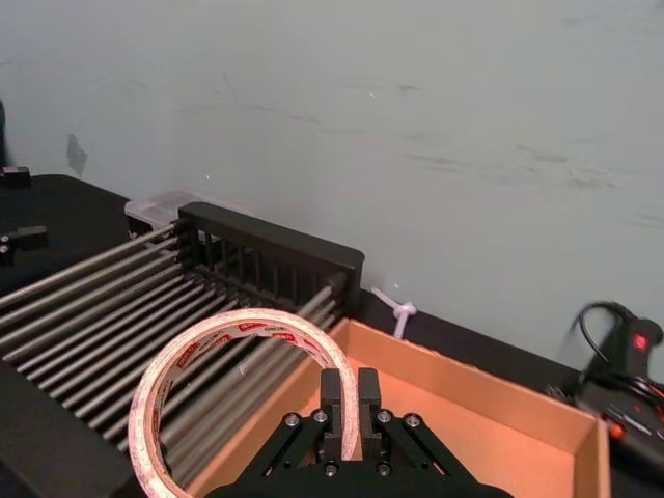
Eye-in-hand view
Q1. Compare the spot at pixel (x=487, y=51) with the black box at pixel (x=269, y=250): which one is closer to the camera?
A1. The spot at pixel (x=487, y=51).

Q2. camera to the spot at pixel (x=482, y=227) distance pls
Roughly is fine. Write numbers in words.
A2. Thirty-eight centimetres.

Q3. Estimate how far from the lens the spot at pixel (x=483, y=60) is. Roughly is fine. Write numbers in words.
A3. Thirty-two centimetres.

